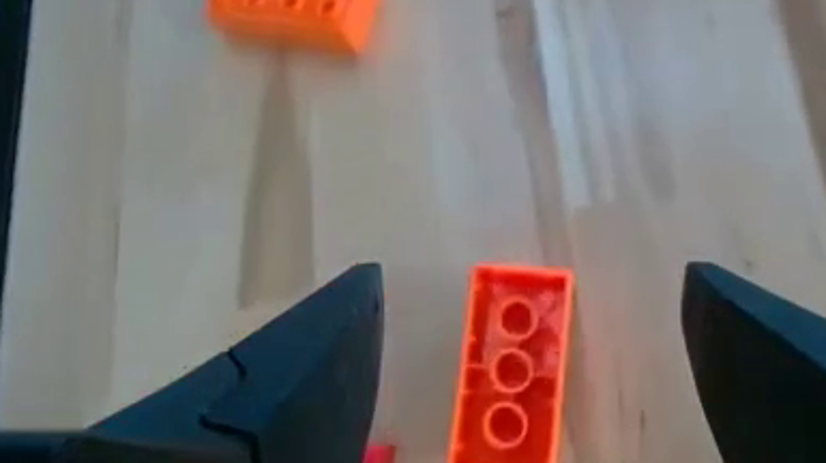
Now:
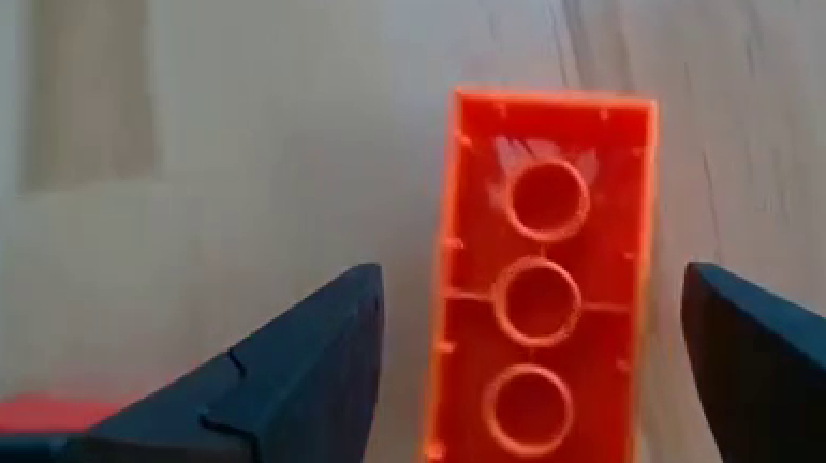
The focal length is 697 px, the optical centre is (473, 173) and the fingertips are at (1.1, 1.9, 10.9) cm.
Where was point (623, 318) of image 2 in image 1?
[552, 380]
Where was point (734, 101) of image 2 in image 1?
[624, 269]
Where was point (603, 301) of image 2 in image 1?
[543, 371]
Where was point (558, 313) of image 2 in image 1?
[521, 377]
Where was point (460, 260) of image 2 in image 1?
[475, 348]
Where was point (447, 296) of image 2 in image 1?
[468, 366]
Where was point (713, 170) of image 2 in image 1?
[611, 306]
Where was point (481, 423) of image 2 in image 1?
[481, 431]
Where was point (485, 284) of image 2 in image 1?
[487, 360]
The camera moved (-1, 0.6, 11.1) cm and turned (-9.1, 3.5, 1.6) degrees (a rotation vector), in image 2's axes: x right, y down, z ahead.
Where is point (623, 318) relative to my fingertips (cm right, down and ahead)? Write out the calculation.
Match in image 1: (552, 380)
Lens distortion: small
Corrected for the turn = (552, 380) rotated by (9.1, -3.5, -1.6) degrees = (511, 262)
Parallax in x = 511 - 623 = -112 px
Pixels from centre = 511 - 473 = 38 px
Depth = (focal length * move right - pixels from centre * move ahead) / parallax = (697 * (-1) - 38 * 11.1) / (-112) = (-697 - 421.8) / (-112) = -1118.8 / (-112) = 10.0 cm
Right of the camera = (x - centre x) * depth / focal length = (623 - 473) * 10.0 / 697 = 2.2 cm
Down from the camera = (y - centre y) * depth / focal length = (318 - 173) * 10.0 / 697 = 2.1 cm
Offset = (right, down, depth) - fingertips = (2.2, 2.1, 10.0) - (1.1, 1.9, 10.9) = (1.1, 0.2, -0.9) cm
Is that point where the fingertips would close? yes
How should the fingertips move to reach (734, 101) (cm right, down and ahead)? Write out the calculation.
Match in image 1: (624, 269)
Lens distortion: small
Corrected for the turn = (624, 269) rotated by (9.1, -3.5, -1.6) degrees = (580, 154)
Parallax in x = 580 - 734 = -154 px
Pixels from centre = 580 - 473 = 107 px
Depth = (focal length * move right - pixels from centre * move ahead) / parallax = (697 * (-1) - 107 * 11.1) / (-154) = (-697 - 1187.7) / (-154) = -1884.7 / (-154) = 12.2 cm
Right of the camera = (x - centre x) * depth / focal length = (734 - 473) * 12.2 / 697 = 4.6 cm
Down from the camera = (y - centre y) * depth / focal length = (101 - 173) * 12.2 / 697 = -1.3 cm
Offset = (right, down, depth) - fingertips = (4.6, -1.3, 12.2) - (1.1, 1.9, 10.9) = (3.5, -3.2, 1.3) cm
Is that point where the fingertips would close? no
